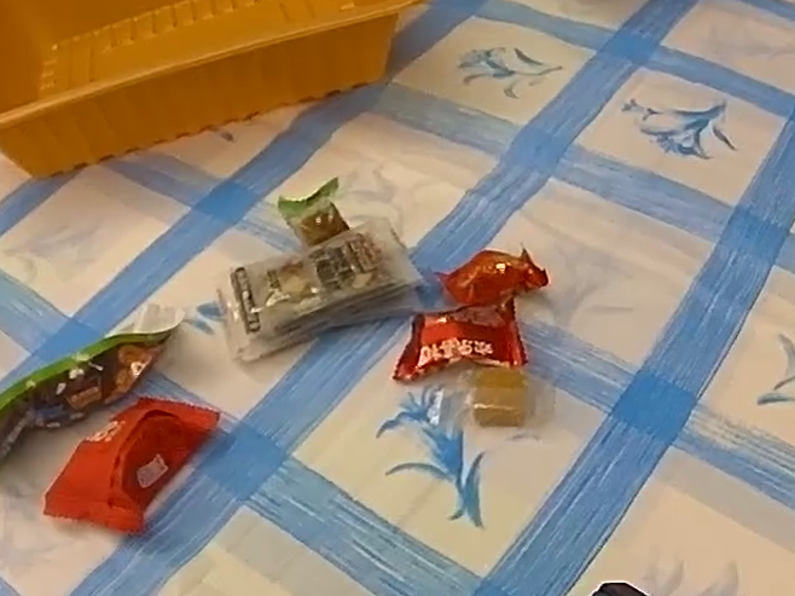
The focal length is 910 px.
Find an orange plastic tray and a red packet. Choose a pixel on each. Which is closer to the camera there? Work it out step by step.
Orange plastic tray: pixel (220, 9), depth ≈ 59.0 cm
Red packet: pixel (120, 467), depth ≈ 34.0 cm
Compare the depths: 34.0 < 59.0
Answer: red packet
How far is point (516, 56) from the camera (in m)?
0.494
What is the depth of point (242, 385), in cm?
38.8
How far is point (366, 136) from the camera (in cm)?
47.6
